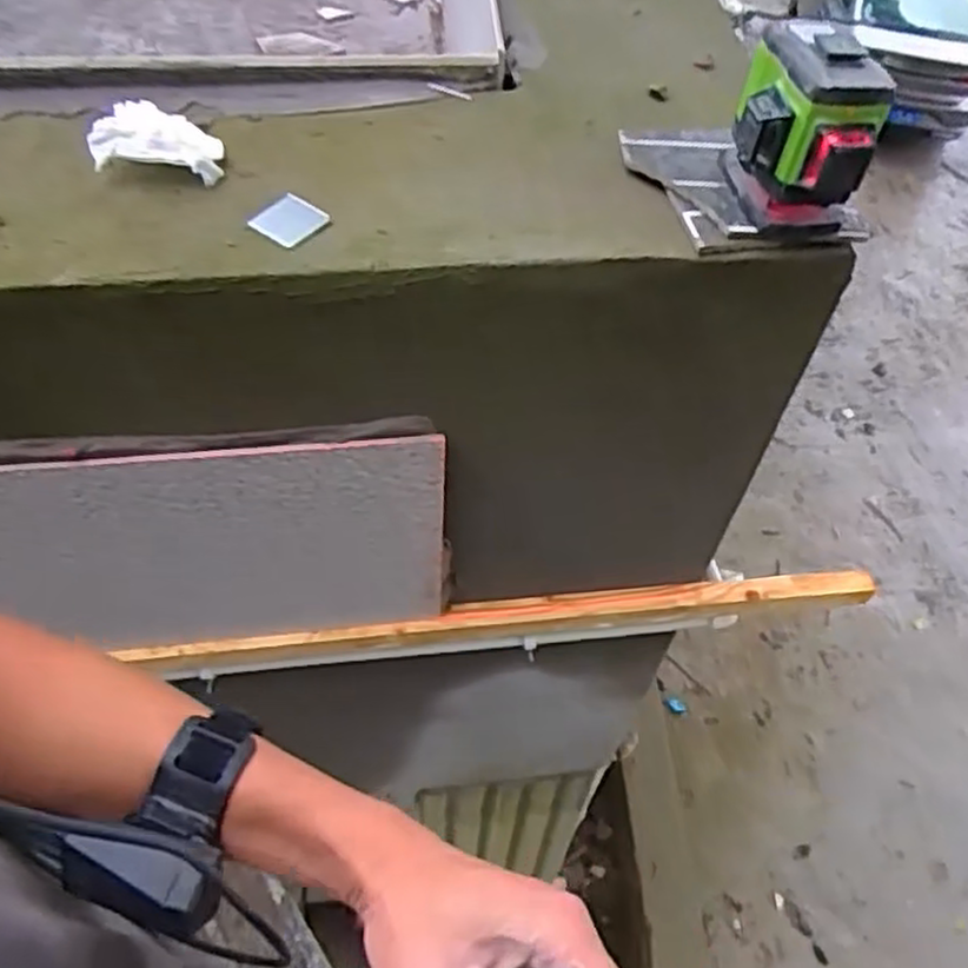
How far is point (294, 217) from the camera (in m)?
0.622
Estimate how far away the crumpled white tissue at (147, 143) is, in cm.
67.0
